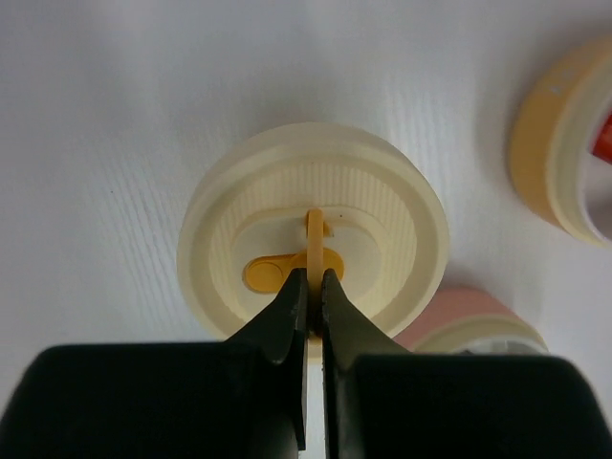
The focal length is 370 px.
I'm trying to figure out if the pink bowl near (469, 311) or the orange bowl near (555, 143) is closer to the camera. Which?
The orange bowl.
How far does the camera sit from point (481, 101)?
About 208 millimetres.
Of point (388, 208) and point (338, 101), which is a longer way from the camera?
Point (338, 101).
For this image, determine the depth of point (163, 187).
About 203 millimetres.
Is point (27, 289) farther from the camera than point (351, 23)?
Yep.
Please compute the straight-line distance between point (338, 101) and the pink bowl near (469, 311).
About 147 millimetres.
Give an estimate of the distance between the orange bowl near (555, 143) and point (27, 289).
About 297 millimetres.
